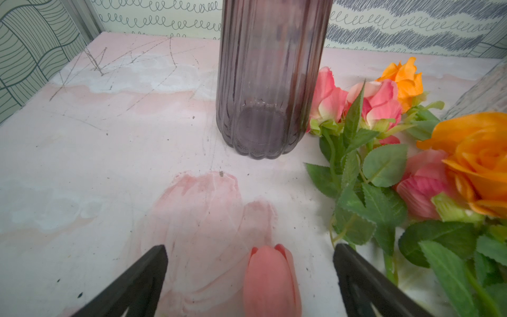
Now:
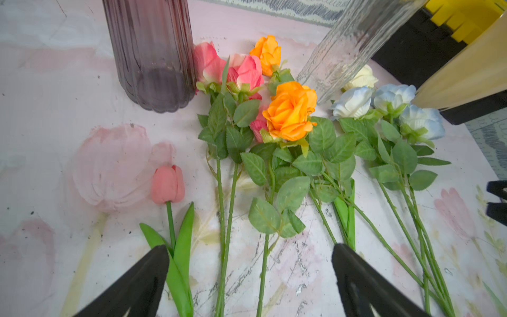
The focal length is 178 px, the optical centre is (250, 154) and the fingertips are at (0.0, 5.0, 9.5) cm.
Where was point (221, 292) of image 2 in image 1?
out of view
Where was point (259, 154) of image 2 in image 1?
[450, 248]
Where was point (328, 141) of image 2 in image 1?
out of view
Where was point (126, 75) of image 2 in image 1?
[225, 111]
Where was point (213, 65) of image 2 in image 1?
[332, 97]
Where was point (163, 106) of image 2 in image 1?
[262, 150]
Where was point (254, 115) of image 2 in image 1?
[402, 168]
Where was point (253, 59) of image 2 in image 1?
[392, 86]
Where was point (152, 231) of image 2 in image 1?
out of view
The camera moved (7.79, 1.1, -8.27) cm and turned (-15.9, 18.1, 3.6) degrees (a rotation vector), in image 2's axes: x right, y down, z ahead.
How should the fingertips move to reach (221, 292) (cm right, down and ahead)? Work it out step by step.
In image 1: out of view, so can't triangulate
Depth by eye ≈ 20.0 cm
Right of the camera ≈ -3.2 cm
Down from the camera ≈ 14.6 cm
From the fingertips = (right, down, depth) - fingertips = (-3.2, 14.6, 20.0) - (0.0, 5.0, 9.5) = (-3.2, 9.6, 10.5) cm
Would closing now pinch that exact spot? no
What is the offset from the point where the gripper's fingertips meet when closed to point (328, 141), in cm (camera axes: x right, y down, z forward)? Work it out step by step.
In image 1: out of view, so can't triangulate
Depth by eye ≈ 25.7 cm
Right of the camera ≈ 11.3 cm
Down from the camera ≈ -1.7 cm
From the fingertips = (right, down, depth) - fingertips = (11.3, -1.7, 25.7) - (0.0, 5.0, 9.5) = (11.3, -6.7, 16.2) cm
Would closing now pinch that exact spot? no
